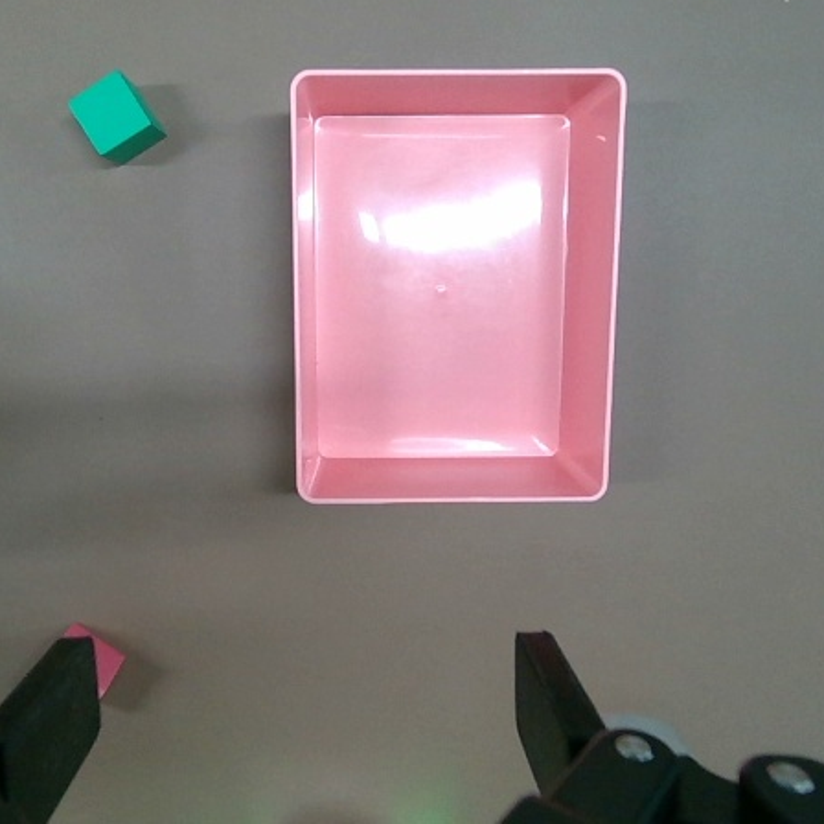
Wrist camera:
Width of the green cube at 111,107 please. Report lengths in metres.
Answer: 0.05 m
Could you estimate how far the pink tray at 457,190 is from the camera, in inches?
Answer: 24 in
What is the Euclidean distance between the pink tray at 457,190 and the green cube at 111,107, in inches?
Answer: 11 in
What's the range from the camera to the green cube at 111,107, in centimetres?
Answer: 56 cm
